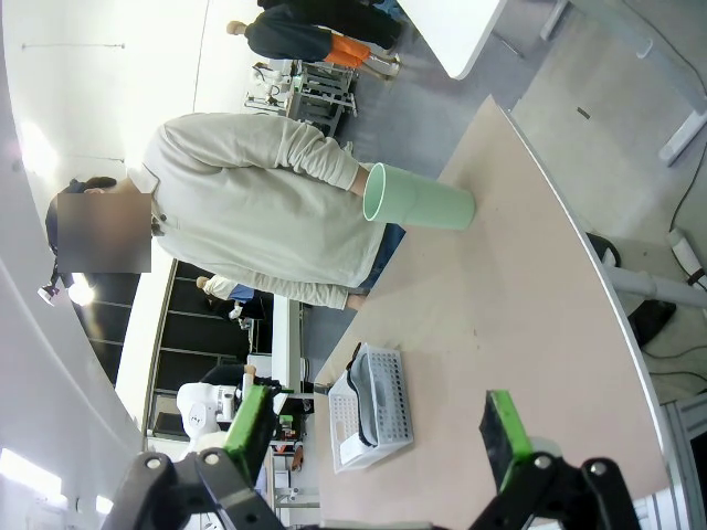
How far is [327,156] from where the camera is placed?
83.9 cm

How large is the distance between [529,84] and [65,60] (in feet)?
16.596

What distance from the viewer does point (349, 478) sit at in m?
0.957

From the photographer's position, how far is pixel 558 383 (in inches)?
15.49

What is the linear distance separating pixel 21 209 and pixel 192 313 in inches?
176.39

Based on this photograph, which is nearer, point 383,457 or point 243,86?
point 383,457

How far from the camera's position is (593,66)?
1.292 meters

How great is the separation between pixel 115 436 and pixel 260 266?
12.174ft

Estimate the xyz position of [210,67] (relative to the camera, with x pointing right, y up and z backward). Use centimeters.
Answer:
(-196.4, 284.4, -473.1)

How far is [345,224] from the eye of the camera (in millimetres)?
952

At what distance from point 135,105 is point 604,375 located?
570.6 centimetres

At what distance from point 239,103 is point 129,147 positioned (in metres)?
1.698

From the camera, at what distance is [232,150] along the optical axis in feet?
2.661

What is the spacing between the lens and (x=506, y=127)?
53.4 centimetres

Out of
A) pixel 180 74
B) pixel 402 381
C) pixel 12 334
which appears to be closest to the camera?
pixel 402 381

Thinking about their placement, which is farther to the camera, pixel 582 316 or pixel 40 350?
pixel 40 350

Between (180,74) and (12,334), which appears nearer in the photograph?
(12,334)

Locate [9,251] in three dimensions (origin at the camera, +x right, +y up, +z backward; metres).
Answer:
(-2.118, 0.147, -1.799)

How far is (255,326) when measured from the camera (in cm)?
656.7

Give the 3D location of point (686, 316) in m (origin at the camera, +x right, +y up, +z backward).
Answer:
(1.007, -0.125, -0.903)

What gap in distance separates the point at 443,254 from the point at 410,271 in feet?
0.421

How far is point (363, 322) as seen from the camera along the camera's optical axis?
39.84 inches

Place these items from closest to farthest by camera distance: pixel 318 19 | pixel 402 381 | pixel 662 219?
pixel 402 381, pixel 662 219, pixel 318 19
